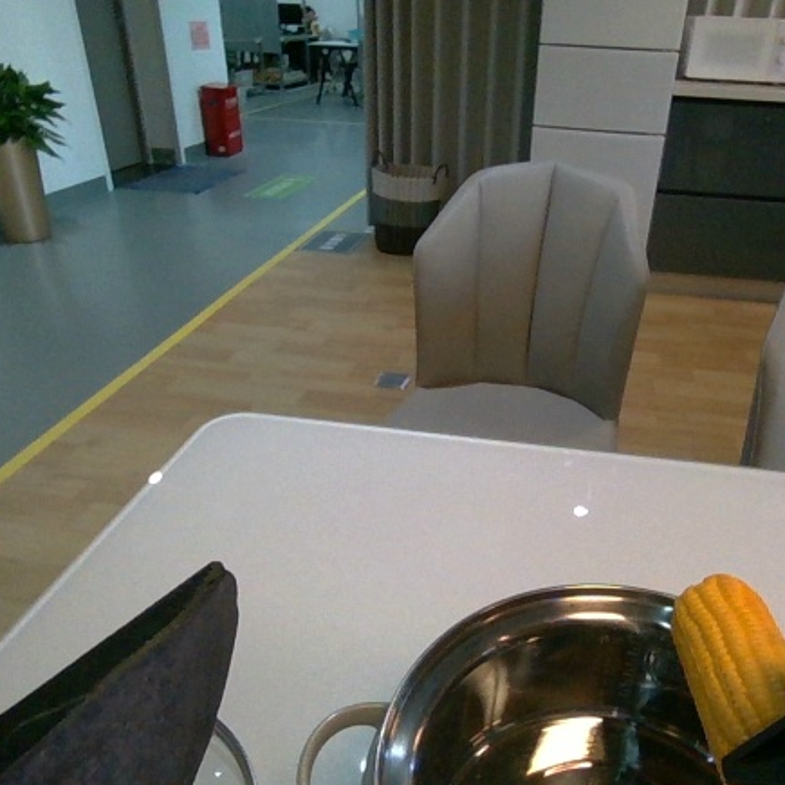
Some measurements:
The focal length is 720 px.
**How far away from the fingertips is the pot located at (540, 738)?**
34.9 centimeters

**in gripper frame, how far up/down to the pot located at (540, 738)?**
down by 28.6 centimeters

